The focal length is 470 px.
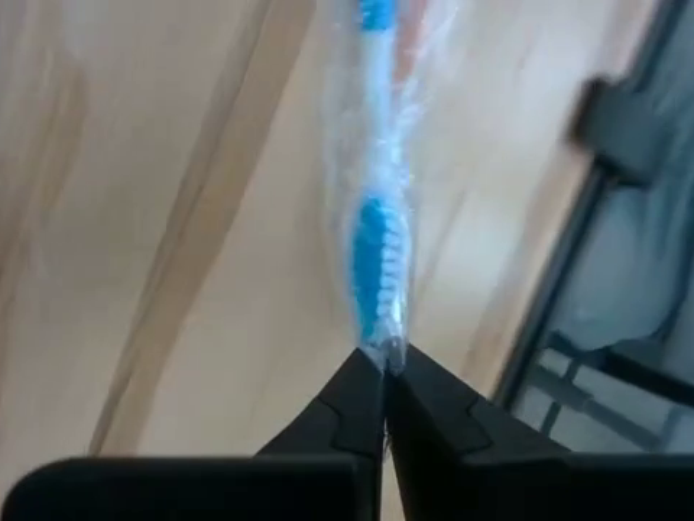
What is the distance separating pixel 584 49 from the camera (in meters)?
0.167

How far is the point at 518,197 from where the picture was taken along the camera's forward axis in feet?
0.555

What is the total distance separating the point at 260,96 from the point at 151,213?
0.129 feet

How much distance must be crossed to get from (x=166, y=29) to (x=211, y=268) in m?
0.056

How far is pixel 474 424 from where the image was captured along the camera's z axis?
65 mm

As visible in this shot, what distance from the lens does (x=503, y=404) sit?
197 mm

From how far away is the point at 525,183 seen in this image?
169 mm

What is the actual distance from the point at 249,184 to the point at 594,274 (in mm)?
158

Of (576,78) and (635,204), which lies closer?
(576,78)

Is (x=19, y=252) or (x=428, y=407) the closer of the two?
(x=428, y=407)

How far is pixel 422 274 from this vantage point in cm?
15.6

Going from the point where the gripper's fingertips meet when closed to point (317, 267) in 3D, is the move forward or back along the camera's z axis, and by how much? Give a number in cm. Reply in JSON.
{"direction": "forward", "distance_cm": 2.7}

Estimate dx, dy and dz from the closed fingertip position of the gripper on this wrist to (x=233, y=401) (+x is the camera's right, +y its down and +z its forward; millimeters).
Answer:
(-42, 21, 25)

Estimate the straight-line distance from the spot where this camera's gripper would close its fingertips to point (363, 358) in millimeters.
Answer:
19

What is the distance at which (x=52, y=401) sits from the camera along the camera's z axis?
4.36 inches

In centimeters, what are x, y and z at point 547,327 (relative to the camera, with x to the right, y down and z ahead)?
(8.4, 2.8, 19.7)

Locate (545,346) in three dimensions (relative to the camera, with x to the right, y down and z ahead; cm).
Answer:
(8.5, 3.7, 20.0)

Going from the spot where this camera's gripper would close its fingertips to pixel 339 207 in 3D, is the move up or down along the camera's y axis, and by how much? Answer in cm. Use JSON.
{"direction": "up", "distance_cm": 3.5}

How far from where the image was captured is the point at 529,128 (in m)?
0.163

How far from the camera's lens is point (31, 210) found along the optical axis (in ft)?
0.325

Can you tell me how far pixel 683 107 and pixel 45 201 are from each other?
242 mm

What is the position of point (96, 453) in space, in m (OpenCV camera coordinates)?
(-0.065, 0.050, 0.119)

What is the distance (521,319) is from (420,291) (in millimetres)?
56

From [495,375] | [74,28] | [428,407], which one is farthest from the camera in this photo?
[495,375]

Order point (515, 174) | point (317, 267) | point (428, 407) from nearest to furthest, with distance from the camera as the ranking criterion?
point (428, 407)
point (317, 267)
point (515, 174)

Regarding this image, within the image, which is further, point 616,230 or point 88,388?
point 616,230
